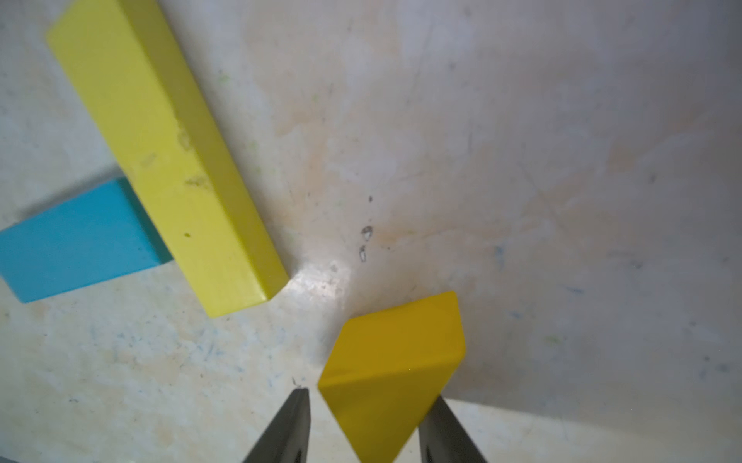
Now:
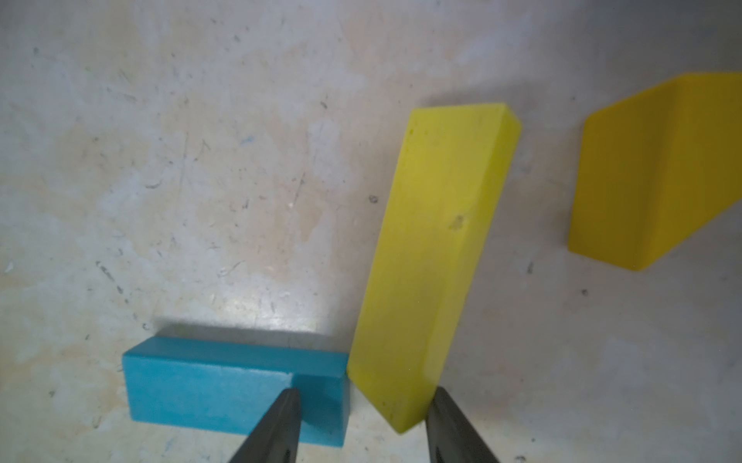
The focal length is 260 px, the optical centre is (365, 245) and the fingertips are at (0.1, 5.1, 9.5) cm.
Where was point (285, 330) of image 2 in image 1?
[94, 173]
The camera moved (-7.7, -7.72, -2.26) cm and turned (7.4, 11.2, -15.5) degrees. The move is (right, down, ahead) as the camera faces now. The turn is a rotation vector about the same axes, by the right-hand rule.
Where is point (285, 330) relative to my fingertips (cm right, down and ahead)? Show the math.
Same point in image 1: (94, 173)
Lens distortion: small
With the camera's turn undone = (94, 173) rotated by (-7.4, -11.2, 15.5) degrees = (15, 104)
Disparity in x = 15 − 285 = -270 px
Pixels from centre = 15 − 365 = -350 px
Depth = (focal length × move right − pixels from centre × move ahead) ÷ disparity = (260 × (-7.7) − (-350) × (-2.26)) ÷ (-270) = (-2002 − 791) ÷ (-270) = -2793 ÷ (-270) = 10.3 cm
Right of the camera ≈ -3.2 cm
Down from the camera ≈ 3.1 cm
Offset = (right, down, depth) − fingertips = (-3.2, 3.1, 10.3) − (0.1, 5.1, 9.5) = (-3.3, -2.0, 0.8) cm
Would the fingertips close on that exact spot? no
